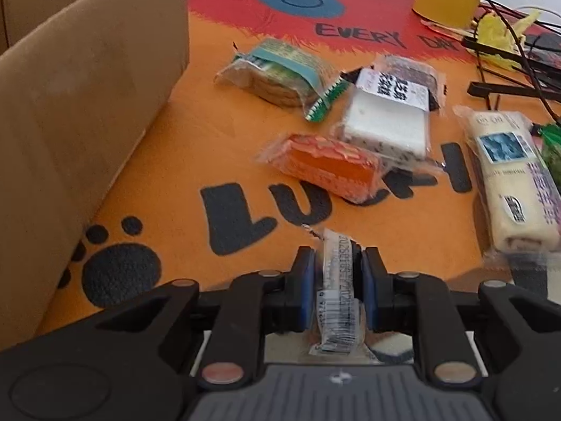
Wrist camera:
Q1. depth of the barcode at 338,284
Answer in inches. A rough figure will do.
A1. 5 in

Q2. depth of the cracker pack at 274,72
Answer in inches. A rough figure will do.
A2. 9 in

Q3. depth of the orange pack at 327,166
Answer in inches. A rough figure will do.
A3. 8 in

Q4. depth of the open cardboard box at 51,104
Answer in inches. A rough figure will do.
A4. 4 in

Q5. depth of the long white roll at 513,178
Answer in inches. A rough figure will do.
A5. 8 in

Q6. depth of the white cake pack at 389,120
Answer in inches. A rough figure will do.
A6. 9 in

